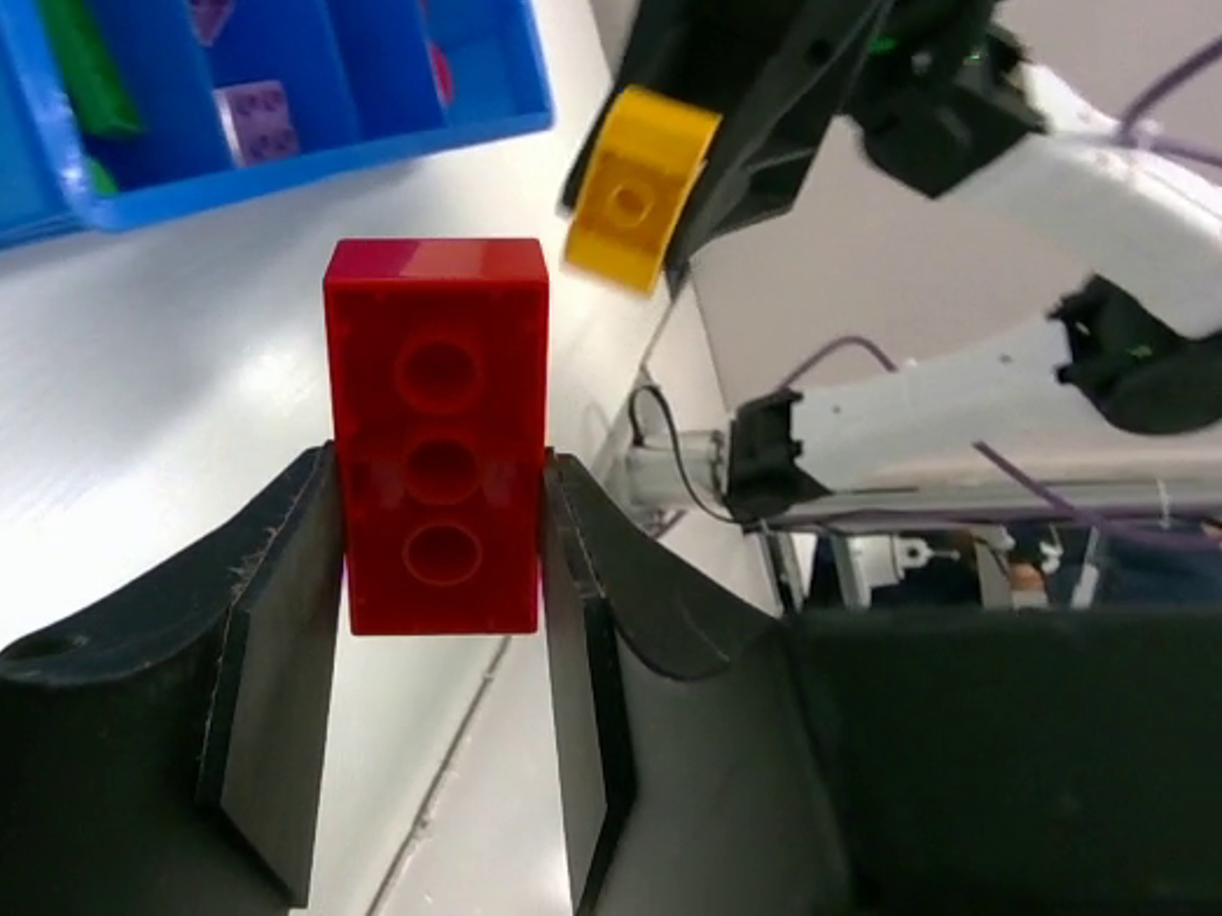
With zero at the image's left edge, would a horizontal ruler reading at the yellow lego at pixel (x=653, y=143) exceed one at the red lego at pixel (x=435, y=318)?
Answer: yes
If the yellow lego at pixel (x=653, y=143) should be pushed toward the green lego at pixel (x=103, y=103), do the fingers go on its right or left side in the camera image?
Answer: right
In a depth map coloured red for near and blue for far, would the red lego at pixel (x=435, y=318) be redder than the green lego at pixel (x=103, y=103)?
Answer: yes
With two side-by-side cameras at this spot, which would have the bigger pixel offset between views: the red lego at pixel (x=435, y=318) or the yellow lego at pixel (x=653, y=143)?
Answer: the red lego
